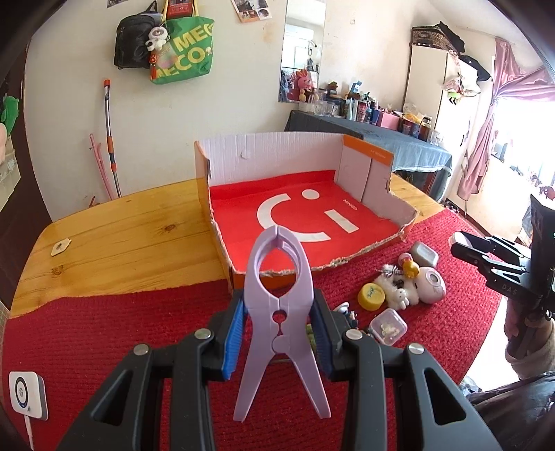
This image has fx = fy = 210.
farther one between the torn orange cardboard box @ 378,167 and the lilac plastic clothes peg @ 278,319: the torn orange cardboard box
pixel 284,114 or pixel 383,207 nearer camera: pixel 383,207
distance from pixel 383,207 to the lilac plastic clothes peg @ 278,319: 12 inches
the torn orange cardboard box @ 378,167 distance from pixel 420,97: 75 inches
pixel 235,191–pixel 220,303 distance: 8 inches
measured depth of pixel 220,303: 8 inches
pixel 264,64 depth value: 38 inches
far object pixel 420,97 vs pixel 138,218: pixel 420,97
